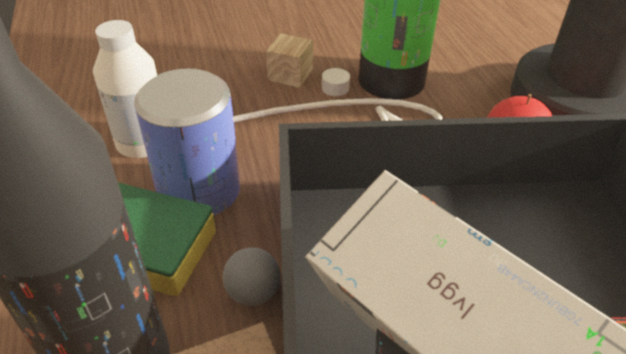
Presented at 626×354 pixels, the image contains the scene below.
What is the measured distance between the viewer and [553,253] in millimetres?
464

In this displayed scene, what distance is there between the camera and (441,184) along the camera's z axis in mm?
518

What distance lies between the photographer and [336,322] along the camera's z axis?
0.415 metres

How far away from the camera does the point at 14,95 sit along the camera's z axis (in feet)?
0.743

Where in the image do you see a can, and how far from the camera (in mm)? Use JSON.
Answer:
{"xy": [189, 136], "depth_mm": 422}

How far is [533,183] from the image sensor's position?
52.3 cm

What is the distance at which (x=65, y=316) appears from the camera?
0.288 metres

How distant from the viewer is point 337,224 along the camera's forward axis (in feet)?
1.097

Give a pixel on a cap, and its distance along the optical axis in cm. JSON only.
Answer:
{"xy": [336, 81], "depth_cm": 61.3}

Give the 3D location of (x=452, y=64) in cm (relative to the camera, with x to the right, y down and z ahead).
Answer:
(16.5, -13.3, 67.0)

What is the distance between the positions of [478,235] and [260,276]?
0.532 ft

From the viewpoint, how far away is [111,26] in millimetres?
483

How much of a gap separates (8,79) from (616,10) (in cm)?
49.1

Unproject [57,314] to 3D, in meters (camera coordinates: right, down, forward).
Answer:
(-0.130, 0.070, 0.286)

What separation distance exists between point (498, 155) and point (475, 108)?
125mm

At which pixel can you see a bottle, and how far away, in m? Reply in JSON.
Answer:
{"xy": [121, 83], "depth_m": 0.487}
